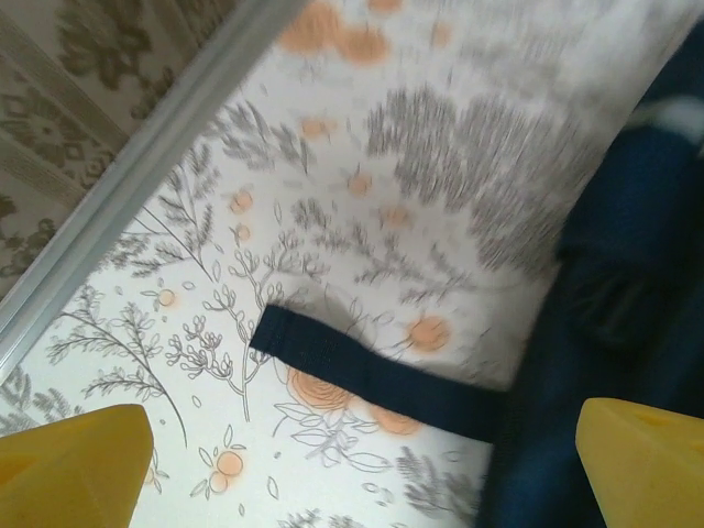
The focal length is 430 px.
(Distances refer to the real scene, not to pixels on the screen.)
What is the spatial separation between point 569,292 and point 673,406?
2.26 inches

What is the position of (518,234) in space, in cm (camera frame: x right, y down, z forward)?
(8.9, -1.6, 23.5)

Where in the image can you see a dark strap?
(375, 381)

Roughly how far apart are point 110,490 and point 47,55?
0.864 feet

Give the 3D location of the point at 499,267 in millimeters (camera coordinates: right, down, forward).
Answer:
(78, 2, 230)

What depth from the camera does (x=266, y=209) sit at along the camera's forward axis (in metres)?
0.247

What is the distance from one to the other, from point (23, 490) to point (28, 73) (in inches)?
10.35

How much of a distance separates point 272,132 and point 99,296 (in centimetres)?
13.7

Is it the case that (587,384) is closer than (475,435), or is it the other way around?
(587,384)

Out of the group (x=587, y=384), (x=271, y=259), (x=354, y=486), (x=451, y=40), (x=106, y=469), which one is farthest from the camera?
(x=451, y=40)

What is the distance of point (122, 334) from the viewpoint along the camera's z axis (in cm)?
23.1

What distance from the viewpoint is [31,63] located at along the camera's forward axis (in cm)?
23.7

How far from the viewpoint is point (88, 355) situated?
0.750 feet

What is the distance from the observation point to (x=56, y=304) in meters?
0.238

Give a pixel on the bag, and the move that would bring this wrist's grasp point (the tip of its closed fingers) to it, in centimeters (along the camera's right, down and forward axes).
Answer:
(627,253), offset (11.5, -3.9, 8.9)

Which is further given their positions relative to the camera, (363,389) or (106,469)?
(363,389)

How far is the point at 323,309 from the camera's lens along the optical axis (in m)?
0.229

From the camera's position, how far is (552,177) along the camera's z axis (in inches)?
9.56

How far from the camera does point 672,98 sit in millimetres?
207
